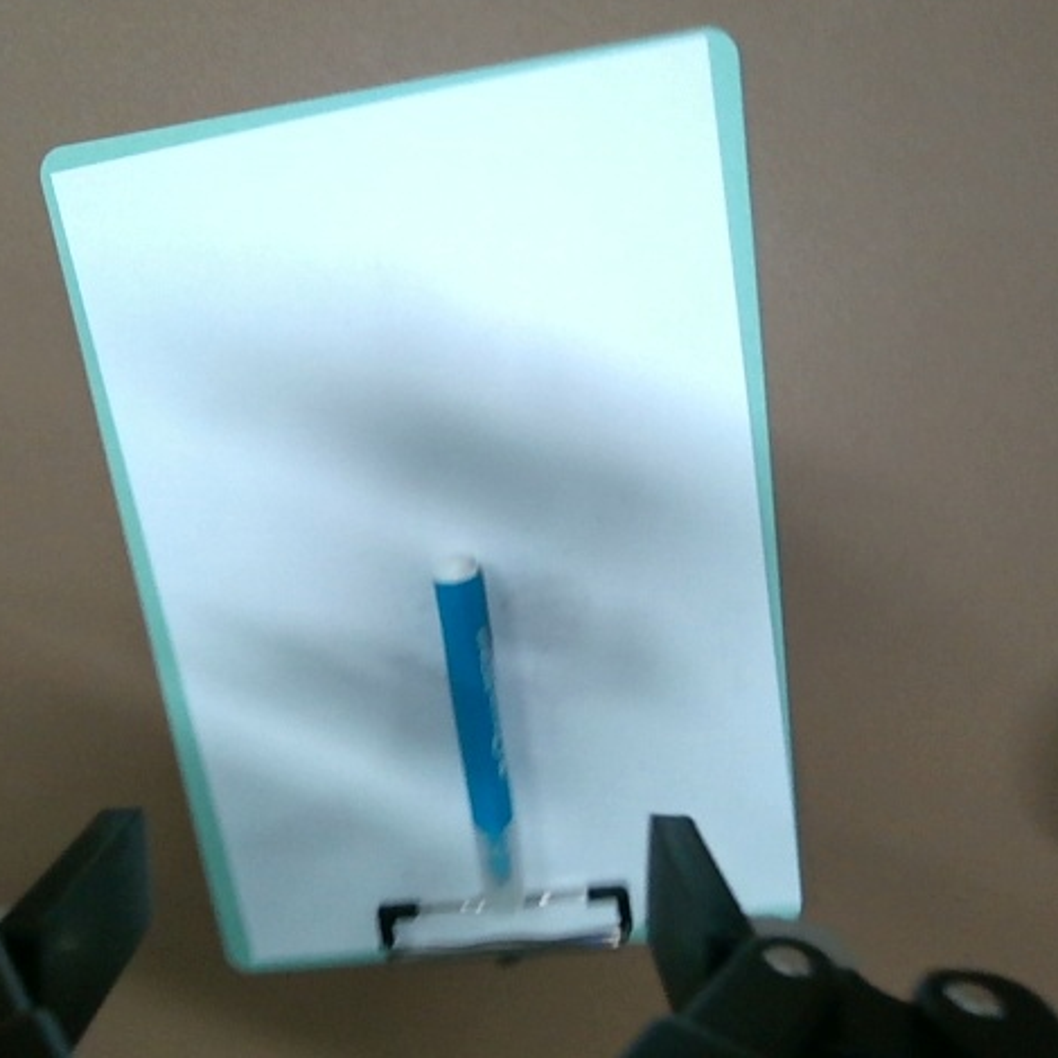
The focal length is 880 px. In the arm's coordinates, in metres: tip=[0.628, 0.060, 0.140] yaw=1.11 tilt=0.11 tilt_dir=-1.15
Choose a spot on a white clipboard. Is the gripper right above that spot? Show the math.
White clipboard: pixel (436, 427)
Spot straight below the gripper: (454, 621)
Gap right in the image: about -0.006 m
Gap up in the image: about 0.063 m
Image right, in the arm's axes = (cos(yaw), sin(yaw)) = (cos(1.11), sin(1.11)) = (0.445, 0.896)
Image up, in the arm's axes = (-sin(yaw), cos(yaw)) = (-0.896, 0.445)
Move = gap right * image right + gap up * image up = -0.006 * (0.445, 0.896) + 0.063 * (-0.896, 0.445) = (-0.059, 0.023) m
Target = tip + move = (0.628, 0.060) + (-0.059, 0.023) = (0.569, 0.083) m
Length of the move = sqrt((-0.059)^2 + 0.023^2) = 0.063 m
Lined up (within 0.02 m)? 0.063 >= 0.02, so no
